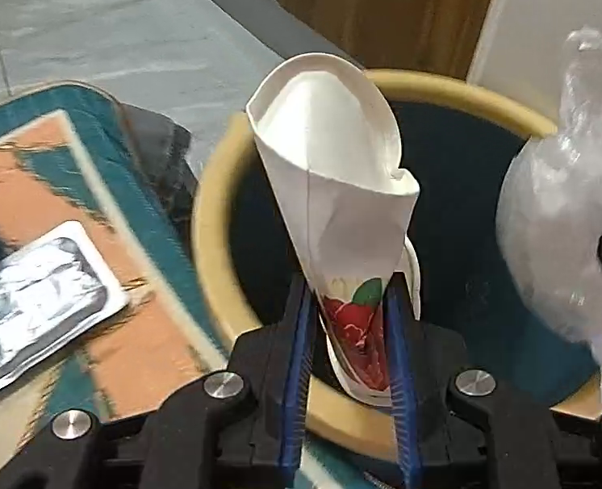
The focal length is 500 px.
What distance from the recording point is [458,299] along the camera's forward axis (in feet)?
1.417

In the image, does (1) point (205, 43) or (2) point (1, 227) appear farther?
(1) point (205, 43)

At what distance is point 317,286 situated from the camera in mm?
103

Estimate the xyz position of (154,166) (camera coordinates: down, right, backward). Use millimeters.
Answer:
(-64, -127, -411)

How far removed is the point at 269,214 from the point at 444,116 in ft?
0.461

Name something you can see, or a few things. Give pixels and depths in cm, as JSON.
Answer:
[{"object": "foil tray", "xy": [33, 308], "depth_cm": 22.0}, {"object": "bin", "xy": [223, 206], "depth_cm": 24.4}]

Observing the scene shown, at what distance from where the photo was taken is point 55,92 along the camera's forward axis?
1.088 feet

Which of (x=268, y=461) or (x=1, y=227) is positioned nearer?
(x=268, y=461)

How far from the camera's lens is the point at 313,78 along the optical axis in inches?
4.34

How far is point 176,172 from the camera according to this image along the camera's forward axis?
0.440 m

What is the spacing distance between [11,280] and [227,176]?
12.9 cm

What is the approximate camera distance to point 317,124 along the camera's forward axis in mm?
102

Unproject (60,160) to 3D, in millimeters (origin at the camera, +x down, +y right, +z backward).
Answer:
(-49, -155, -288)

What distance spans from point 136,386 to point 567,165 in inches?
7.71

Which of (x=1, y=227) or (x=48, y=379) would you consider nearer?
(x=48, y=379)

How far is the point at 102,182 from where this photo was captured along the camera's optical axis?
0.279 m

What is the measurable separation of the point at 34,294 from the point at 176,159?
23.9 centimetres

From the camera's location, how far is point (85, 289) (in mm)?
233
